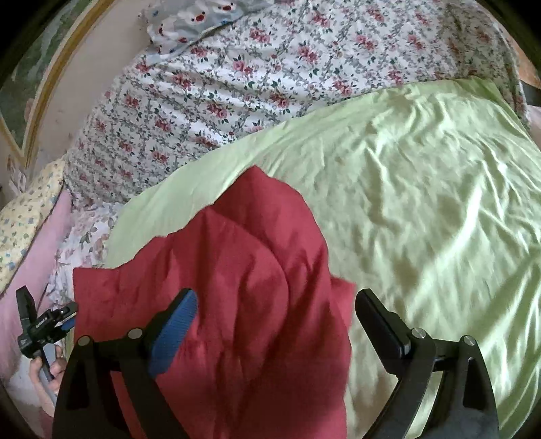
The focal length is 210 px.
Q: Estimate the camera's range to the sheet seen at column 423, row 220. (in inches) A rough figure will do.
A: 7 inches
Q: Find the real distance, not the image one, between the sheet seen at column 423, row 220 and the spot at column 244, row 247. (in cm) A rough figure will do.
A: 19 centimetres
